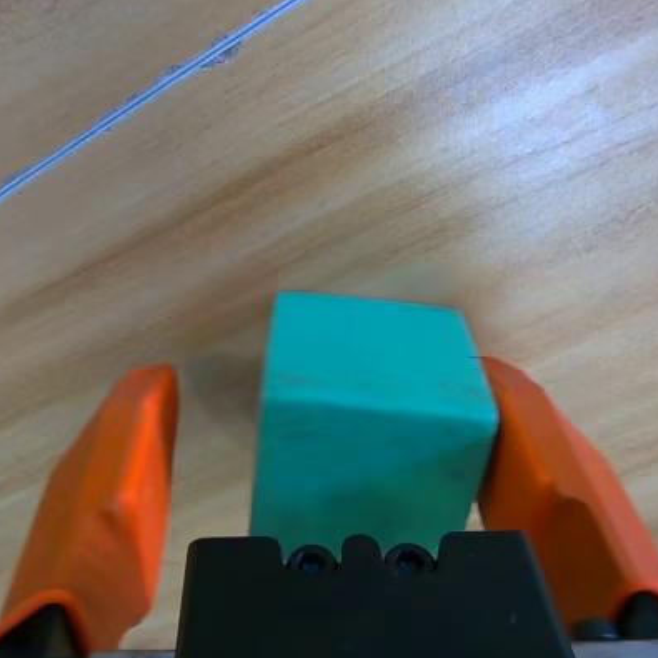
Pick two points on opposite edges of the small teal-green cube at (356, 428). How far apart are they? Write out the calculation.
True span ≈ 3.9 cm
Edges: (260, 420), (492, 441)
Span in the image = √((492 - 260)² + (441 - 420)²) = 233 px
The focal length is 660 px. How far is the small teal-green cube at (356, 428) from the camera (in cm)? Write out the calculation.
Depth = focal length · true span / span in the image = 660 · 3.9 / 233 = 11.0 cm
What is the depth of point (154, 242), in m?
0.140
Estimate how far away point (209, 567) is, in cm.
7.5
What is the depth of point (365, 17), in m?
0.115
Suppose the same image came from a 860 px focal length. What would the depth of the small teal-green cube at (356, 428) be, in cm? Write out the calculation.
Depth = focal length · true span / span in the image = 860 · 3.9 / 233 = 14.4 cm
